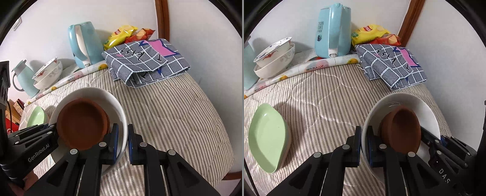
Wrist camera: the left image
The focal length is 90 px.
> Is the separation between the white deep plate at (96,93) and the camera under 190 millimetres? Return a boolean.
true
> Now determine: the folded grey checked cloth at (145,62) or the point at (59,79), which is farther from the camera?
point at (59,79)
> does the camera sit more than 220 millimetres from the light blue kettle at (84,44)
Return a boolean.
true
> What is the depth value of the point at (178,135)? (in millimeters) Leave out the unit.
165
